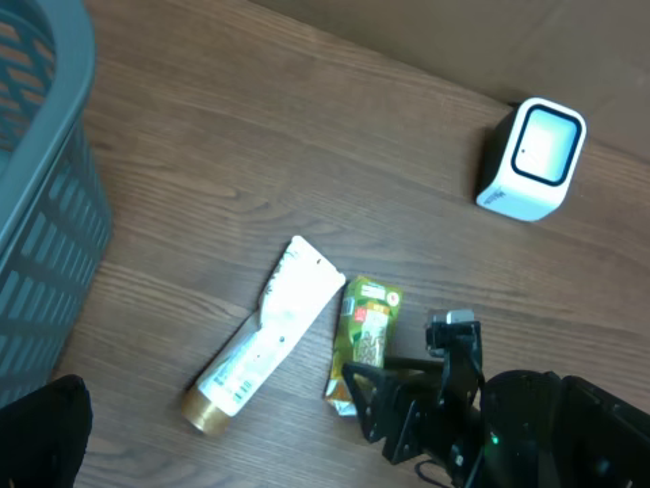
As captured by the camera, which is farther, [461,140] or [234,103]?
[461,140]

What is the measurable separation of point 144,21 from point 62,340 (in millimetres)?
385

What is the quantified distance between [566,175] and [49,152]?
51.9 centimetres

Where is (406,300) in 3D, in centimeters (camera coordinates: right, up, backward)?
(9.4, -6.5, -51.2)

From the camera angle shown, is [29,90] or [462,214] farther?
[462,214]

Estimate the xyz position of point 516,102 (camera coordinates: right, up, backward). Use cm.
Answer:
(26.2, 19.4, -60.8)

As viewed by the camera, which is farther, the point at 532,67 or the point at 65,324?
the point at 532,67

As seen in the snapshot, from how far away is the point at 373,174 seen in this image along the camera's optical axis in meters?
0.542

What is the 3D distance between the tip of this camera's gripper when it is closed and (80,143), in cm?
25.8

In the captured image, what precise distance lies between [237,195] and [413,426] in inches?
11.82

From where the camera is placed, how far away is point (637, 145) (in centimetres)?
61.8

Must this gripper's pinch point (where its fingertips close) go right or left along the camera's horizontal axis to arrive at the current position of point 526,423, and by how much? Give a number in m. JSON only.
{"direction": "right", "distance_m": 0.124}

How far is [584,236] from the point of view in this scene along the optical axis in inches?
23.07

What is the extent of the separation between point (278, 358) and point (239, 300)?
0.081 m

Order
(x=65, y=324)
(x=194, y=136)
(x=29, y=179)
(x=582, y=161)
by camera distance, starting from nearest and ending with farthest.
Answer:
(x=29, y=179), (x=65, y=324), (x=194, y=136), (x=582, y=161)

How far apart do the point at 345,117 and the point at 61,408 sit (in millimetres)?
513

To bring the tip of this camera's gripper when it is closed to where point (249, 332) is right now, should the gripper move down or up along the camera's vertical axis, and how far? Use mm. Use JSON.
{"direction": "down", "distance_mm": 53}

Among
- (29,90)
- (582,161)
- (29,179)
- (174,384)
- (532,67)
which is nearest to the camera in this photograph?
(29,179)

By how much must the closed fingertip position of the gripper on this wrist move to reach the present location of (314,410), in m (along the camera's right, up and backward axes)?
(-0.008, -0.140, -0.366)

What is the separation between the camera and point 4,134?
1.306 feet

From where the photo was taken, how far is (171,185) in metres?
0.485

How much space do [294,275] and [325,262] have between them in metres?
0.042

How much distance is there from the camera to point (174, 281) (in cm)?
46.2

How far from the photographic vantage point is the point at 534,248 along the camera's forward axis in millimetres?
565

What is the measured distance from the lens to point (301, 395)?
462 mm

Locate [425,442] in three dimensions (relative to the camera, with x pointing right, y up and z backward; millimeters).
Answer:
(82, -163, -360)

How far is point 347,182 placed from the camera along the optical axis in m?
0.532
